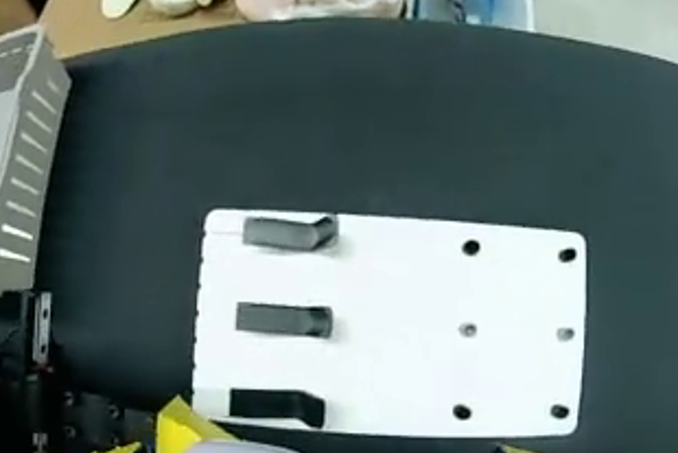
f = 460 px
### For the white board at (456, 340) to come early in a sideways sweep across the picture, which side should the sweep start on, right or left?
right

### If the camera turned away from the white board at (456, 340) by mistake, from which edge of the view would the white board at (456, 340) leave, right or left?
right

